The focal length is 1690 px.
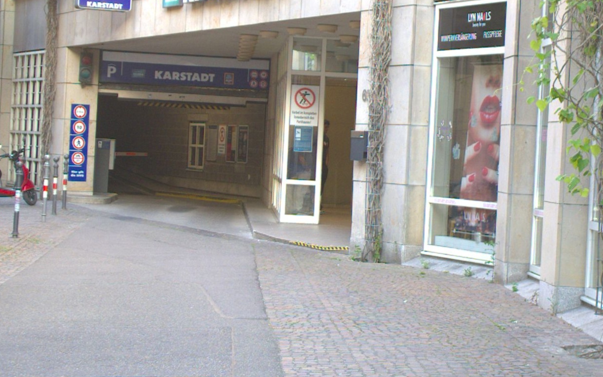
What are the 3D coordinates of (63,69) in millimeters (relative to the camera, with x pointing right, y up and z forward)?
(-5042, 2505, 35821)

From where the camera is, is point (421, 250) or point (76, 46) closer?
point (421, 250)

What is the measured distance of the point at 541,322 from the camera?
1490cm

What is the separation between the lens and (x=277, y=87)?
117 ft

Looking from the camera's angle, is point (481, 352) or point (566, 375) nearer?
point (566, 375)

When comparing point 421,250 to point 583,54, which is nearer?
point 583,54

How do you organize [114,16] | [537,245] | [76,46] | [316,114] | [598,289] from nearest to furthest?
1. [598,289]
2. [537,245]
3. [316,114]
4. [114,16]
5. [76,46]

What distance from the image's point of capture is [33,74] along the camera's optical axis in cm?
4024

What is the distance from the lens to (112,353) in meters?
12.0

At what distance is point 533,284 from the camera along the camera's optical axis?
18.3 m

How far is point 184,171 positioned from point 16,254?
73.0 ft

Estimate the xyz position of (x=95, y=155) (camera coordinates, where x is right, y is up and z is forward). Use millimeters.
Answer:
(-4311, 681, 35411)

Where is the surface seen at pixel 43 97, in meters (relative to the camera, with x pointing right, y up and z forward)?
(-5.99, 2.10, 39.10)

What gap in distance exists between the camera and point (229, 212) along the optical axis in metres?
33.1

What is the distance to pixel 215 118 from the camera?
42048 millimetres

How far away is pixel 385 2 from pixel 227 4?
229 inches

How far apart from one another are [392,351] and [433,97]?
9177 mm

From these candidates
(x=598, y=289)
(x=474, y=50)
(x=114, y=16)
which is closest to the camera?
(x=598, y=289)

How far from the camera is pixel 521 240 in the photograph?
18327mm

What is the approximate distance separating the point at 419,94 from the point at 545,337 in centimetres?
784

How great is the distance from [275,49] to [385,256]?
11.1 meters

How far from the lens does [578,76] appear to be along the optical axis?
15358 millimetres

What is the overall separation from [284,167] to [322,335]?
65.4 ft
